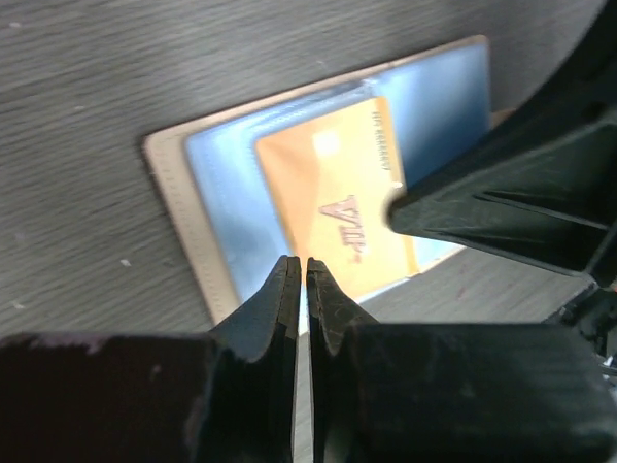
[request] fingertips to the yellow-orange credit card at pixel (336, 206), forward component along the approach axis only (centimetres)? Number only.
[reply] 2.6
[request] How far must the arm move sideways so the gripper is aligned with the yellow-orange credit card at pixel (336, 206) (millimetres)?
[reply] 14 to the right
